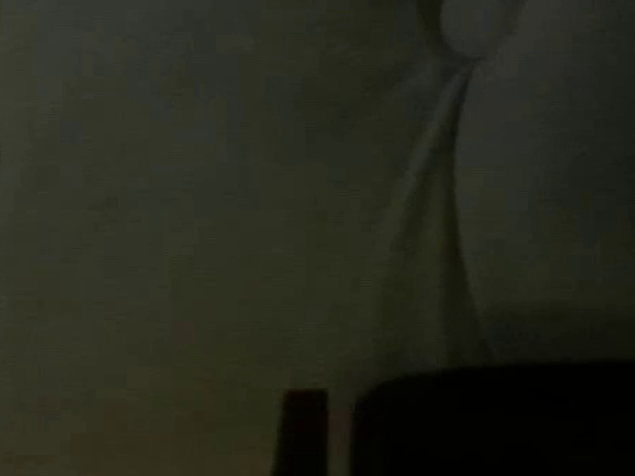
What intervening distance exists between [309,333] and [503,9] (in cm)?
7.4

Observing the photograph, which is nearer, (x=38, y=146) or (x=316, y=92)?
(x=316, y=92)

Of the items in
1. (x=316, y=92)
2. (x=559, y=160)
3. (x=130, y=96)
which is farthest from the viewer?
(x=130, y=96)

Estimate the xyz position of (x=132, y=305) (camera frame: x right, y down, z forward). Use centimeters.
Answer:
(-4.3, 1.6, 23.8)

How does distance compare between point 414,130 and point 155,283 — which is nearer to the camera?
point 414,130

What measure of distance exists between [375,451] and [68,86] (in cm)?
15.1

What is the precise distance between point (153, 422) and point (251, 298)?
4.2cm

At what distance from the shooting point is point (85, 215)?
0.25 meters

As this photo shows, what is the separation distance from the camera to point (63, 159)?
0.856 ft

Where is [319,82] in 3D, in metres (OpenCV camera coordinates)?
(0.000, -0.032, 0.218)

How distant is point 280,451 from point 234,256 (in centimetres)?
8.7

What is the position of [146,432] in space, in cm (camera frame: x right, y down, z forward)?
(-4.0, 4.6, 23.8)

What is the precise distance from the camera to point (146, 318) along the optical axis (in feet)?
0.77

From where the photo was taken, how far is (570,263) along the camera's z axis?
18.0cm

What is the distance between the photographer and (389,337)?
0.656 feet

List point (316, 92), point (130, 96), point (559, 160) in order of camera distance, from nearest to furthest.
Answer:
point (559, 160) → point (316, 92) → point (130, 96)

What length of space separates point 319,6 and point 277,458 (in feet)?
0.38

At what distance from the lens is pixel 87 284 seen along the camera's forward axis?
0.812ft

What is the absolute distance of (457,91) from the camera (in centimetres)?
19.8

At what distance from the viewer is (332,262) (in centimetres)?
20.8

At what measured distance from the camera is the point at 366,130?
209 mm

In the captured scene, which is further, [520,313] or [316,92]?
[316,92]

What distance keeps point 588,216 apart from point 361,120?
0.176ft
